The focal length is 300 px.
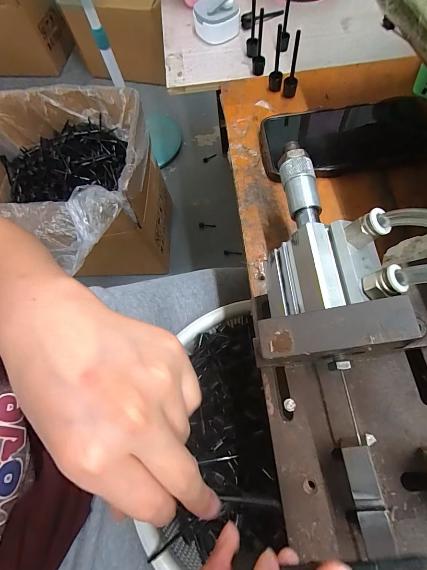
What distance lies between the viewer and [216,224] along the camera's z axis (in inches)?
42.64

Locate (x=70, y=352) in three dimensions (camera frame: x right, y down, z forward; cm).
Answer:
(-6.5, 3.1, 14.1)

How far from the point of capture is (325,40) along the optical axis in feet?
1.193

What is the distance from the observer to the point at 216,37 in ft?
1.180

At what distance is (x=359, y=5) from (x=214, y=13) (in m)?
0.192

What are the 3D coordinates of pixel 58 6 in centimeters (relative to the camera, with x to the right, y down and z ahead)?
(-61.0, -110.5, 116.2)

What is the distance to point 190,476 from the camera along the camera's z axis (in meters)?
0.147

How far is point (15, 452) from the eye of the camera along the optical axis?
0.222 metres

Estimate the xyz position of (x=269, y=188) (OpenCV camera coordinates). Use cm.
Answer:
(5.6, -9.5, 28.5)

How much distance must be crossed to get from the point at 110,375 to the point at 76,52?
5.788 ft

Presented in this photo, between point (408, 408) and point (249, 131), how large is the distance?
28.7 centimetres

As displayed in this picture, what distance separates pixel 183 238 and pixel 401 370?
97.5 centimetres

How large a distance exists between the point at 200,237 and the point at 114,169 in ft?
1.261

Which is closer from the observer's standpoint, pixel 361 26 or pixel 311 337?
pixel 311 337

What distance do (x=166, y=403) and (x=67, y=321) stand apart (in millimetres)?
65

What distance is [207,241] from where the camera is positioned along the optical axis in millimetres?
1068

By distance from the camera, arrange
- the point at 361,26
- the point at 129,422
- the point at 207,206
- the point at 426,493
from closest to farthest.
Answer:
the point at 129,422 < the point at 426,493 < the point at 361,26 < the point at 207,206

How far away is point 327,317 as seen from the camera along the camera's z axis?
0.139 metres

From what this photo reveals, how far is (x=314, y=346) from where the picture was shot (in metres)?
0.137

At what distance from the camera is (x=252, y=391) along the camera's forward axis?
1.146ft

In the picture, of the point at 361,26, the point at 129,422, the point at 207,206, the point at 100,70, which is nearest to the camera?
the point at 129,422

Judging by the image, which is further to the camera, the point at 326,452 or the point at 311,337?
the point at 326,452

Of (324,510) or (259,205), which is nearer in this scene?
(324,510)
